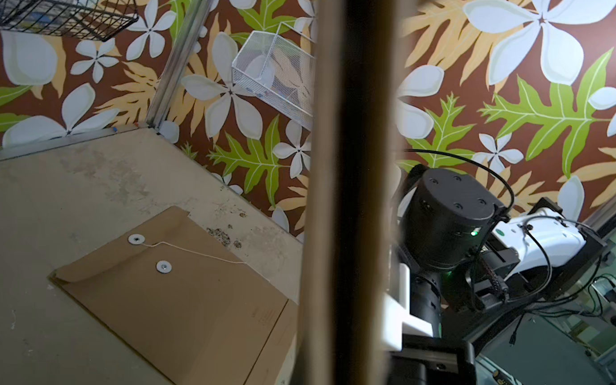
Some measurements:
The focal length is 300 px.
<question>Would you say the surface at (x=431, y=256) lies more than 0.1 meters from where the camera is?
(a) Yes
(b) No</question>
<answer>a</answer>
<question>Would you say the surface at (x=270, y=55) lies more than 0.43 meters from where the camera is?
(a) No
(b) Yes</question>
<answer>b</answer>
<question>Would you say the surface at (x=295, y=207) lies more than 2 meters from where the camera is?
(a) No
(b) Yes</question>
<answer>a</answer>
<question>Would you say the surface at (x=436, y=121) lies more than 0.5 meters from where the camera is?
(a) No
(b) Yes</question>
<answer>b</answer>
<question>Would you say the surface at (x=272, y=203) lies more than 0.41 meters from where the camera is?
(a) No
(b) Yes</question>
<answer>b</answer>
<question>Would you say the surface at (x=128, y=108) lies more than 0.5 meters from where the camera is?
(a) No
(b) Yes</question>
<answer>b</answer>
